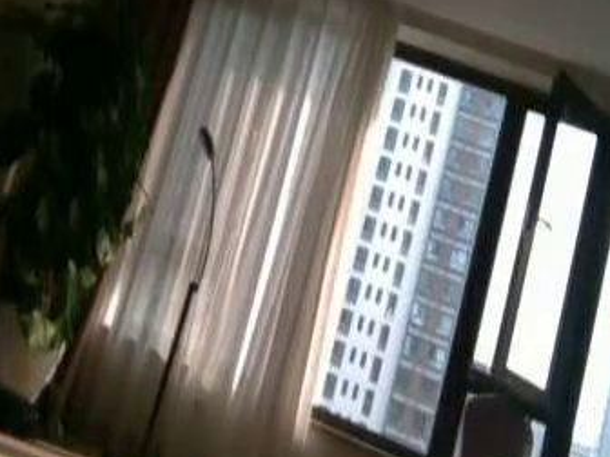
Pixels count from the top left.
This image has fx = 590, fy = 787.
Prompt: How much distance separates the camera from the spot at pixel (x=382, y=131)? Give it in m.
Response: 3.52

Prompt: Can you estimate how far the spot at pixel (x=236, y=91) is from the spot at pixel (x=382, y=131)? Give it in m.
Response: 0.87

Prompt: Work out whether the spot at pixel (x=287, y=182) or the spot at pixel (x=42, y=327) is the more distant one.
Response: spot at pixel (x=287, y=182)

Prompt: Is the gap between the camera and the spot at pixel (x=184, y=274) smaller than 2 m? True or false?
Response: false

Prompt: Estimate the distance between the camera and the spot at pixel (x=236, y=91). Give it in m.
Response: 3.44

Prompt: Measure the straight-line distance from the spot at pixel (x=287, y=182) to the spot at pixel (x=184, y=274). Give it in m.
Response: 0.69

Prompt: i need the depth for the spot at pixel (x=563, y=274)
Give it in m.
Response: 3.25

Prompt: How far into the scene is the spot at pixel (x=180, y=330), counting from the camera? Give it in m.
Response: 3.06

